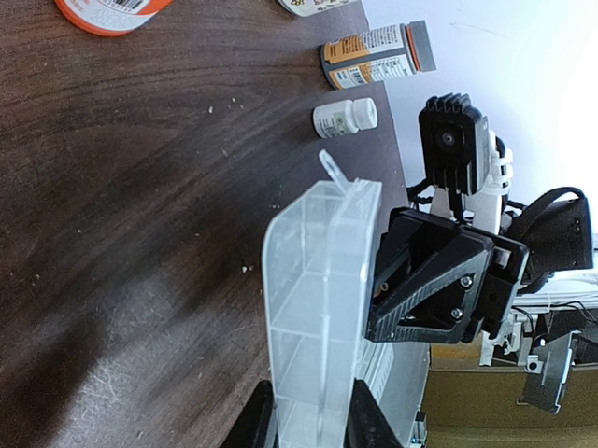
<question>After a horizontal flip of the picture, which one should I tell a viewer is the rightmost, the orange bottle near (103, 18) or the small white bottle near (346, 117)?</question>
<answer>The orange bottle</answer>
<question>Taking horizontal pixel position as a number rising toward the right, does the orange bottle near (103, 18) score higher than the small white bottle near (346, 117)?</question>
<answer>No</answer>
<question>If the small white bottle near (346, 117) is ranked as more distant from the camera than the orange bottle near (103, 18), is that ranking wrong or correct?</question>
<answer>Correct</answer>
